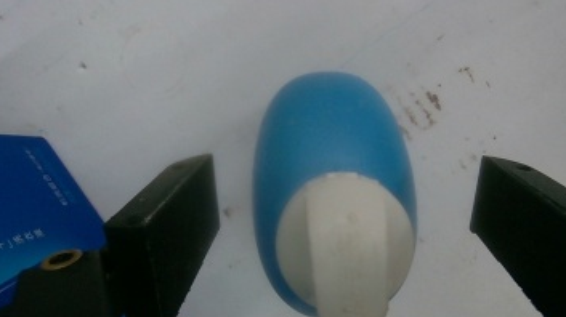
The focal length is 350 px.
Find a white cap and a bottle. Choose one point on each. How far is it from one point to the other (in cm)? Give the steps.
White cap: at (345, 240), depth ≈ 7.3 cm
Bottle: at (335, 207), depth ≈ 7.7 cm
Difference across the image ≈ 0.7 cm
Depth difference = 7.7 - 7.3 = 0.4 cm
Distance = √(difference across the image² + depth difference²) = √(0.7² + 0.4²) = 0.8 cm
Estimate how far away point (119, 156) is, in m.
0.27
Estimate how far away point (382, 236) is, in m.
0.07
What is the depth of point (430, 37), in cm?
26.4
